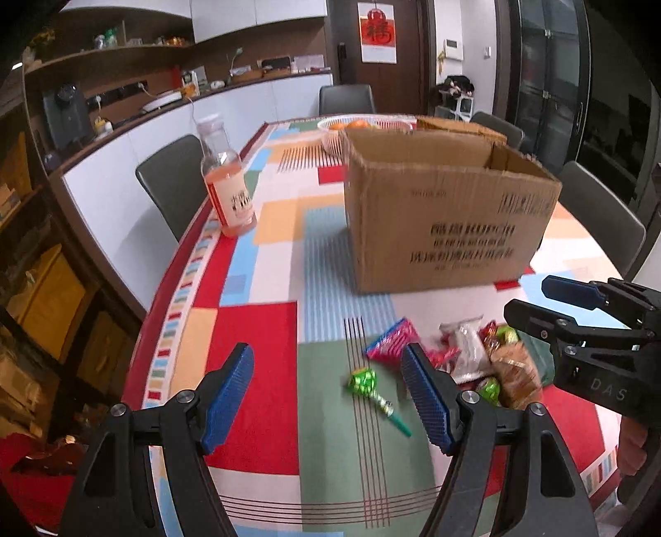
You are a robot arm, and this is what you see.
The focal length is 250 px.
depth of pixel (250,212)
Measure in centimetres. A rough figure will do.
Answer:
around 38 cm
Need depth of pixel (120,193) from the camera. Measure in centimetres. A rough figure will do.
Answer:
around 68 cm
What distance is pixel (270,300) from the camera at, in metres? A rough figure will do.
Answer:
around 0.29 m
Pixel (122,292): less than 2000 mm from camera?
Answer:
yes
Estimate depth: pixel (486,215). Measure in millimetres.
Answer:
around 202 mm
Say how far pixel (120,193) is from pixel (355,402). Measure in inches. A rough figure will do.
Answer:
around 41 in
